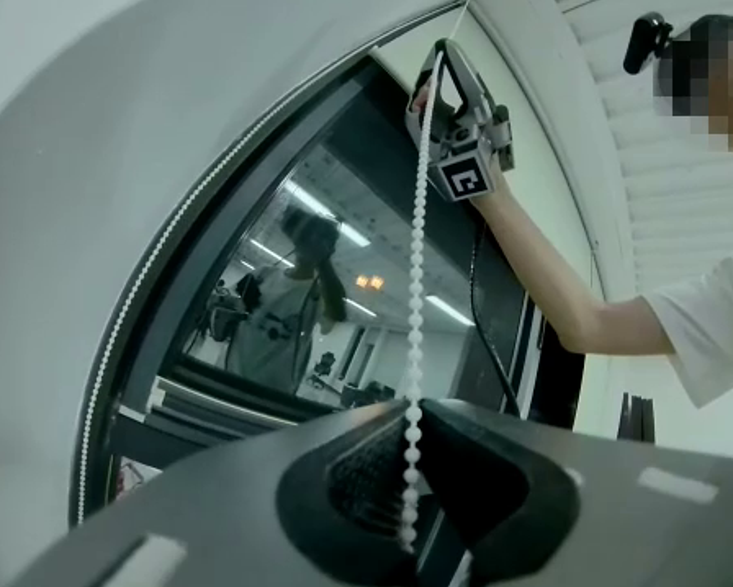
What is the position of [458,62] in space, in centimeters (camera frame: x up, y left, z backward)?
(25.7, -8.9, -19.7)

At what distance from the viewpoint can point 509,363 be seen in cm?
61.6

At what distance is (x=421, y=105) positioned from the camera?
22.4cm

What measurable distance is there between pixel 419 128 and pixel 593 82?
4.284 feet

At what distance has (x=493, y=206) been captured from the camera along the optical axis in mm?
287

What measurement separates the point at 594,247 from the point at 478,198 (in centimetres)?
166.2

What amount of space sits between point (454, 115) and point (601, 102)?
1309 mm

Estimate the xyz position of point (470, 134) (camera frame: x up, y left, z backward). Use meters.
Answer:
(0.175, -0.107, -0.223)

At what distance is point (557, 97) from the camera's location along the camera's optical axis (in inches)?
26.91

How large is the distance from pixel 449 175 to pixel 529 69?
103.9 cm

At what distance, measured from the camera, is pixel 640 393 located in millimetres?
1477

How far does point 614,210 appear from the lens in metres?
0.962

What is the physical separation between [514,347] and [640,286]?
228.6 centimetres

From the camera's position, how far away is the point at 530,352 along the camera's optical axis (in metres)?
0.605

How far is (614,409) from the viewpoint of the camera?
1545 millimetres

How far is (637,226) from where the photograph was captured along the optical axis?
1.090 meters

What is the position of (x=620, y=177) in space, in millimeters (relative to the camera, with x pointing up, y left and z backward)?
(696, -1458, -881)
